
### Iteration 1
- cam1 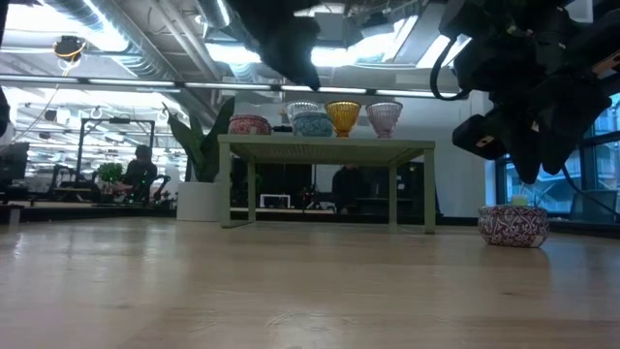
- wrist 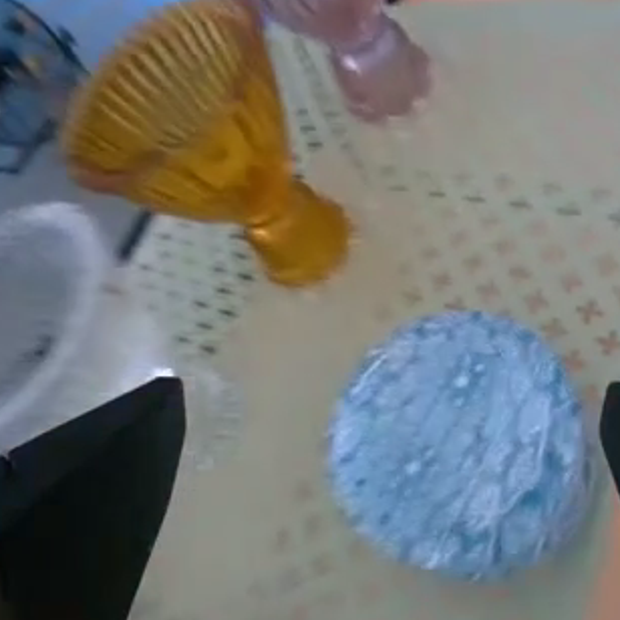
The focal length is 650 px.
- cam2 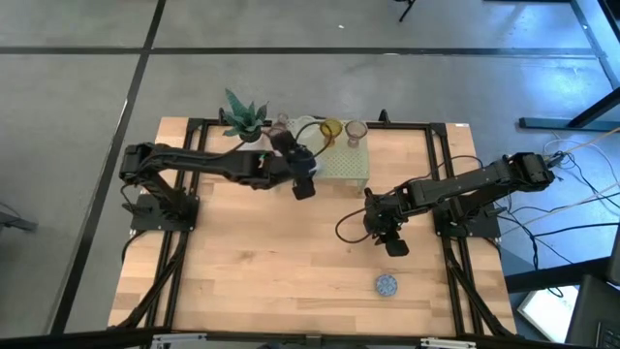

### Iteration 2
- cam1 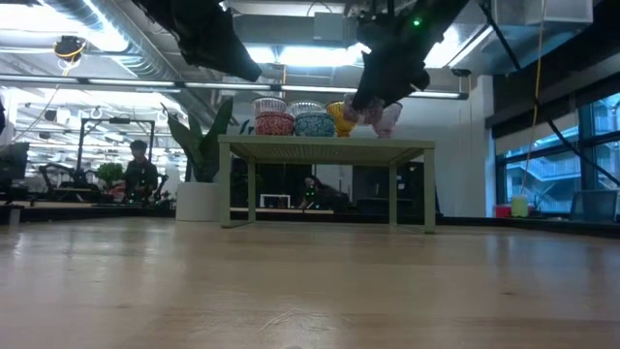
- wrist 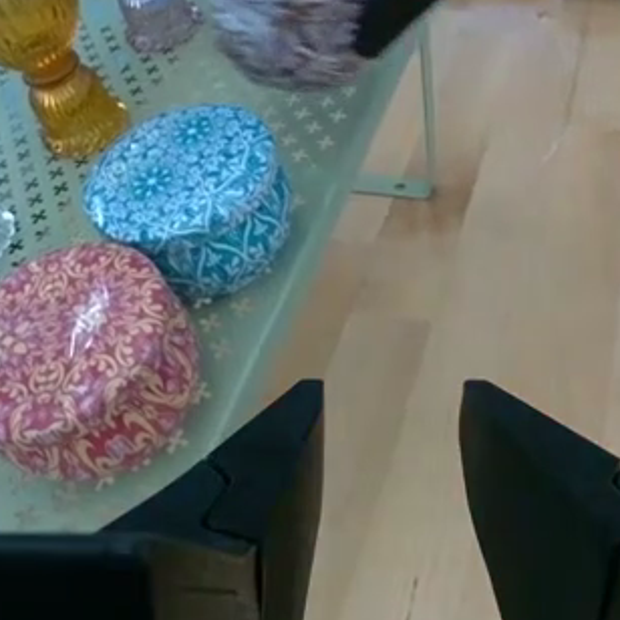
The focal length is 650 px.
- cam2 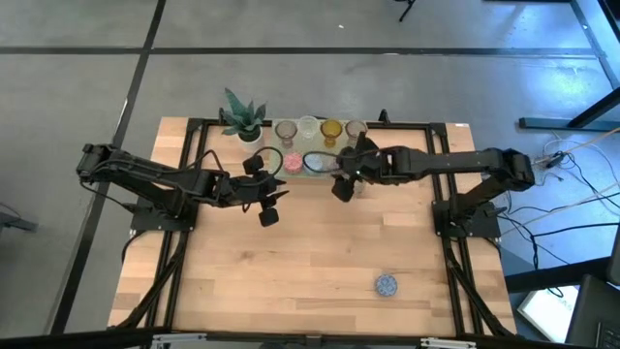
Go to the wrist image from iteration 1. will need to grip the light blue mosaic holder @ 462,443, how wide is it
around 6.1 centimeters

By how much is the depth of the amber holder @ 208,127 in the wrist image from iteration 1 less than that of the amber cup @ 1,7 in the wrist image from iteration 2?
5.0 centimeters

